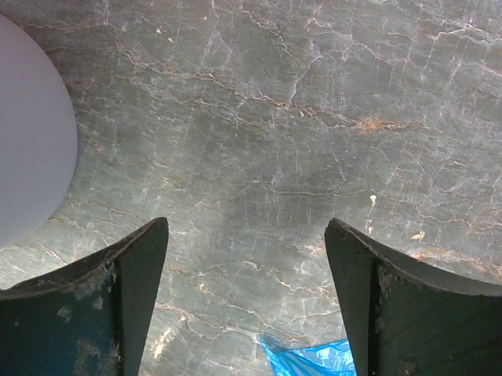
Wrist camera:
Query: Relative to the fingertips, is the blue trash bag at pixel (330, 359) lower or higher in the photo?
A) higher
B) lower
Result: B
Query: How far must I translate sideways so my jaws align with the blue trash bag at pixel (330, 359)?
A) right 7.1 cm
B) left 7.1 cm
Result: A
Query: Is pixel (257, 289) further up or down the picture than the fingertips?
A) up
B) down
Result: B
